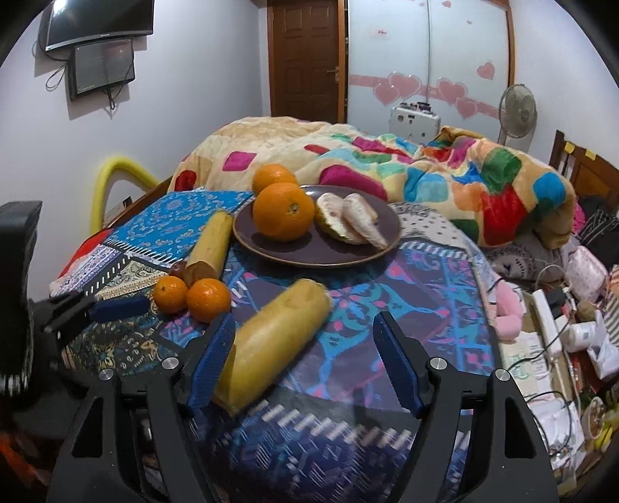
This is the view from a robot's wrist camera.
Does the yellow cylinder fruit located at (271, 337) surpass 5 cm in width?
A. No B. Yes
A
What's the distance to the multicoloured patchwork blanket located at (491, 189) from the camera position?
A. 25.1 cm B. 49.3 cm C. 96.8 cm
B
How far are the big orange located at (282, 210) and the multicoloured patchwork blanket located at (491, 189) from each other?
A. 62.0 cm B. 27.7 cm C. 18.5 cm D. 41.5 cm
A
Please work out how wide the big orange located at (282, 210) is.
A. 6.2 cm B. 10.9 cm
A
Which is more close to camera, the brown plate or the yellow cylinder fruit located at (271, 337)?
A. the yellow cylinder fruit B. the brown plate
A
